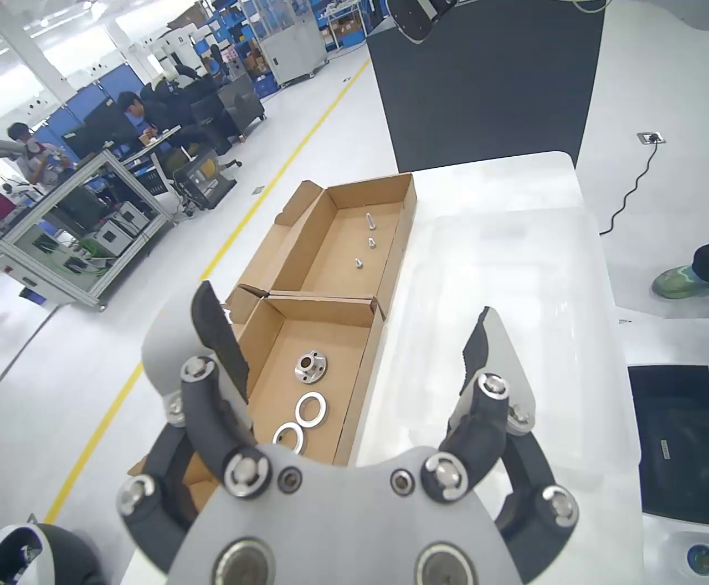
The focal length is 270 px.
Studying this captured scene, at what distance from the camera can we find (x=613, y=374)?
0.930 ft

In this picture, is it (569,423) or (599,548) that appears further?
(569,423)

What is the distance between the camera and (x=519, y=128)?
984 mm

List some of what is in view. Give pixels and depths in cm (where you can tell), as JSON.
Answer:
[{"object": "hub", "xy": [312, 367], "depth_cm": 41.4}, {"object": "rings", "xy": [312, 410]}]

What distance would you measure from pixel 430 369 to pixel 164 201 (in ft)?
12.364

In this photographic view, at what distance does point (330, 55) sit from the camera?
5.497 m

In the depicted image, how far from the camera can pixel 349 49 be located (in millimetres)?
5402

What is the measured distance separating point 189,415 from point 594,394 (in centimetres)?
39.4

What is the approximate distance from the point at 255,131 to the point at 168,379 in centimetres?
492.1

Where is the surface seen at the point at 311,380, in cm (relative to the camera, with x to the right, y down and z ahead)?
(-5.3, 13.2, 41.7)

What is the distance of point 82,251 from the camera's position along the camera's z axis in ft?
7.799

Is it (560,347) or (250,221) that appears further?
(250,221)

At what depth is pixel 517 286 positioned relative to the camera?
0.391 metres

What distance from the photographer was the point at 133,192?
8.902ft

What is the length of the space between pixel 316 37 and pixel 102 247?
17.641 ft

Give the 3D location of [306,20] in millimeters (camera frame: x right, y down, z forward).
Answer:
(-724, -5040, 4511)

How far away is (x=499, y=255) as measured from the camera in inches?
17.02

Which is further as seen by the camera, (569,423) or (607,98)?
(607,98)
